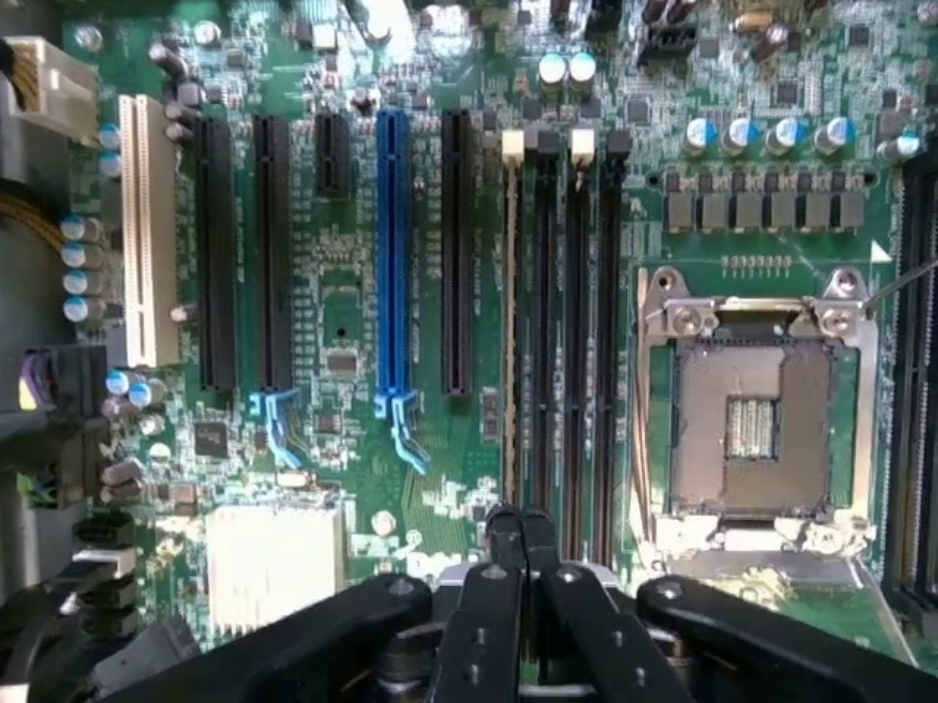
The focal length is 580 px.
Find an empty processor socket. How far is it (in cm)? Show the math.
Location: (755, 416)
Endpoints: (748, 516), (754, 346)
Apparent span = √((754 - 748)² + (516 - 346)²) = 170 px
Physical span ≈ 5.6 cm
Depth = focal length · physical span / apparent span = 580 · 5.6 / 170 = 19.1 cm
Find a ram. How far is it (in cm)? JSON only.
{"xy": [512, 322], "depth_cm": 18.8}
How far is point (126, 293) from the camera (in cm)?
18.4
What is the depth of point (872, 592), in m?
0.185
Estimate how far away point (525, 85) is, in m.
0.186
